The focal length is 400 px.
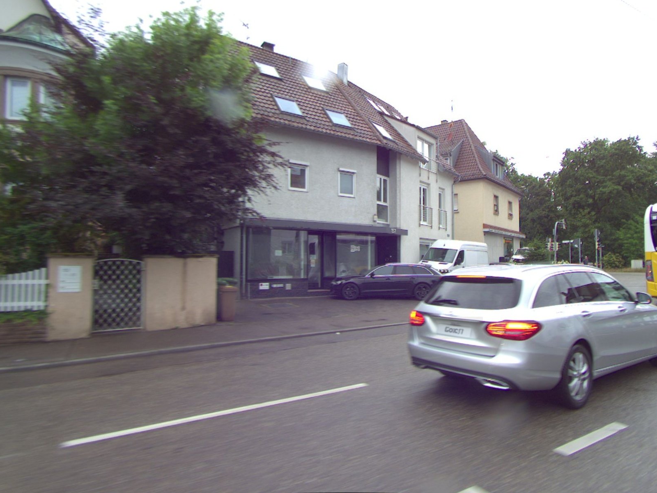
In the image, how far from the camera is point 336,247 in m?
18.6

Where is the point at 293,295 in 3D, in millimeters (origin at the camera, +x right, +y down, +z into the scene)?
(-1405, 1902, 16400)

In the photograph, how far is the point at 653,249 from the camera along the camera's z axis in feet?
40.9

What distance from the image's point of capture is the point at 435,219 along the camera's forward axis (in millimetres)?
24467

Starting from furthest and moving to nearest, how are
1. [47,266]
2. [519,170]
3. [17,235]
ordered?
[519,170]
[47,266]
[17,235]

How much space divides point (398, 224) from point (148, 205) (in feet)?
48.0

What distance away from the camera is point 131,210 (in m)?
8.07

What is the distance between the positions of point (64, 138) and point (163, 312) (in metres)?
4.16

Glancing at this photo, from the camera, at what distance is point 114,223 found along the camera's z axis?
27.6ft

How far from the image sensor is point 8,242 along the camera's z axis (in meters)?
11.8

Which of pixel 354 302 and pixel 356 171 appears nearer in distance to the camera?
pixel 354 302

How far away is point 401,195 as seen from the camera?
2143cm

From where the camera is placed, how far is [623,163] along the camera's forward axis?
60.4 metres

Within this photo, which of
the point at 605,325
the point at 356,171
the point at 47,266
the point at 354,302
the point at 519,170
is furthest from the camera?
the point at 519,170

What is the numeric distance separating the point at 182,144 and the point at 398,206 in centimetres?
1386

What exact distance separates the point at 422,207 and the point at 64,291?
1913cm

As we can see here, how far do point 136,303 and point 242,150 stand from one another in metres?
4.84

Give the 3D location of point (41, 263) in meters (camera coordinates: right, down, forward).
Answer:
(-6.96, 0.39, 10.21)

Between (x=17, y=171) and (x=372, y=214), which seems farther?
(x=372, y=214)

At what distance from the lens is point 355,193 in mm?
19224

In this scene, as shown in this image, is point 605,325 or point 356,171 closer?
point 605,325

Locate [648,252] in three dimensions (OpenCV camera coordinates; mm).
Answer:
(10352, 197, 12555)

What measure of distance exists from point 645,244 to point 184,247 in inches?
560
